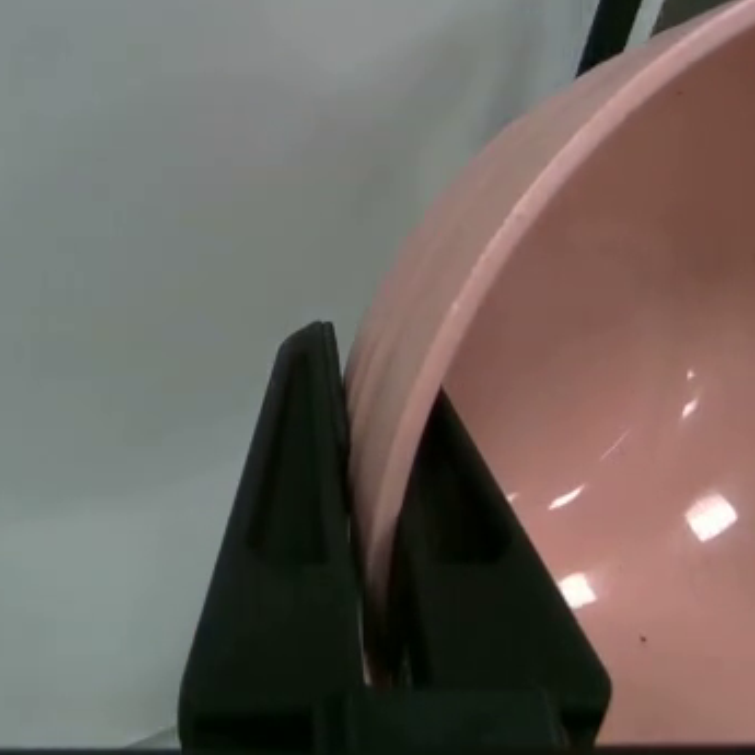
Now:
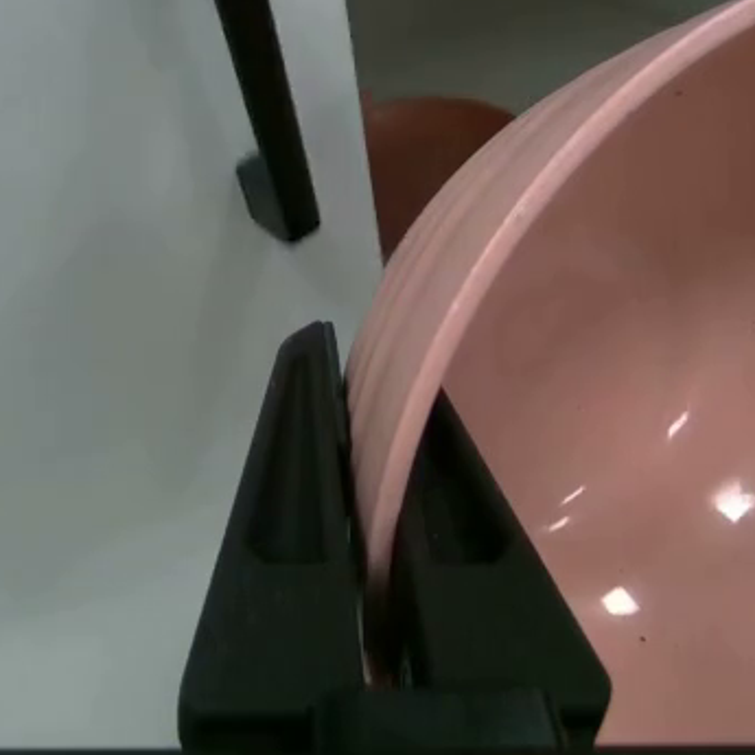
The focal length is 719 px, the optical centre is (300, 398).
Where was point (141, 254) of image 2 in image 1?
[398, 171]
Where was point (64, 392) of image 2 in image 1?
[287, 272]
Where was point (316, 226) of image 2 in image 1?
hidden
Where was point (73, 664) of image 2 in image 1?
[164, 527]
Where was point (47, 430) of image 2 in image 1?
[258, 300]
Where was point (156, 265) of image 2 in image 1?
[403, 185]
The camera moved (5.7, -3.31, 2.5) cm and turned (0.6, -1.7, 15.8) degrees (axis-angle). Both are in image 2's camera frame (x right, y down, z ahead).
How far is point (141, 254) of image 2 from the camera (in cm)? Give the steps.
In image 1: (398, 171)
Lens distortion: small
Corrected for the turn = (398, 171) rotated by (-0.6, 1.7, -15.8) degrees = (355, 157)
Parallax in x = 355 - 141 = 214 px
Pixels from centre = 355 - 300 = 55 px
Depth = (focal length * move right - pixels from centre * move ahead) / parallax = (719 * 5.7 - 55 * 2.5) / 214 = (4098.3 - 137.5) / 214 = 3960.8 / 214 = 18.5 cm
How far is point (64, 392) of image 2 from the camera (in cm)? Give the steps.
In image 1: (287, 272)
Lens distortion: small
Corrected for the turn = (287, 272) rotated by (-0.6, 1.7, -15.8) degrees = (275, 285)
Parallax in x = 275 - 64 = 211 px
Pixels from centre = 275 - 300 = -25 px
Depth = (focal length * move right - pixels from centre * move ahead) / parallax = (719 * 5.7 - (-25) * 2.5) / 211 = (4098.3 - (-62.5)) / 211 = 4160.8 / 211 = 19.7 cm
